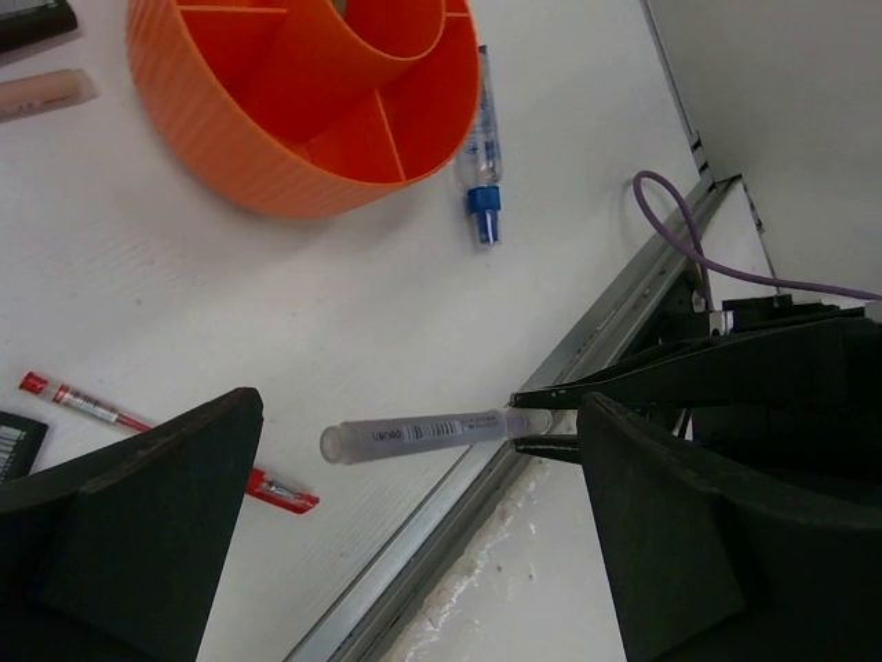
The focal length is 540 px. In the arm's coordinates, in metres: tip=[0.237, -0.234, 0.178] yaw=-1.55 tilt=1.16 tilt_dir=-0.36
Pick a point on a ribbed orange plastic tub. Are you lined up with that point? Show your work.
Ribbed orange plastic tub: pixel (308, 113)
Spot straight below the gripper: (218, 405)
Offset right in the picture ≈ 0.012 m
Offset up in the picture ≈ 0.133 m
Picture right, in the arm's axes = (cos(yaw), sin(yaw)) = (cos(-1.55), sin(-1.55)) = (0.021, -1.000)
Picture up, in the arm's axes = (-sin(yaw), cos(yaw)) = (1.000, 0.021)
Move = offset right · picture right + offset up · picture up = 0.012 · (0.021, -1.000) + 0.133 · (1.000, 0.021) = (0.133, -0.009) m
New position = tip + move = (0.237, -0.234) + (0.133, -0.009) = (0.370, -0.243) m
Length of the move = √(0.133² + (-0.009)²) = 0.133 m
Lined up (within 0.02 m)? 0.133 ≥ 0.02, so no
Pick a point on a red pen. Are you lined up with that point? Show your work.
Red pen: pixel (265, 488)
Spot straight below the gripper: (218, 405)
Offset right in the picture ≈ 0.024 m
Offset up in the picture ≈ -0.043 m
Picture right, in the arm's axes = (cos(yaw), sin(yaw)) = (cos(-1.55), sin(-1.55)) = (0.021, -1.000)
Picture up, in the arm's axes = (-sin(yaw), cos(yaw)) = (1.000, 0.021)
Move = offset right · picture right + offset up · picture up = 0.024 · (0.021, -1.000) + (-0.043) · (1.000, 0.021) = (-0.042, -0.025) m
New position = tip + move = (0.237, -0.234) + (-0.042, -0.025) = (0.195, -0.259) m
Length of the move = √((-0.042)² + (-0.025)²) = 0.049 m
Lined up (within 0.02 m)? 0.049 ≥ 0.02, so no
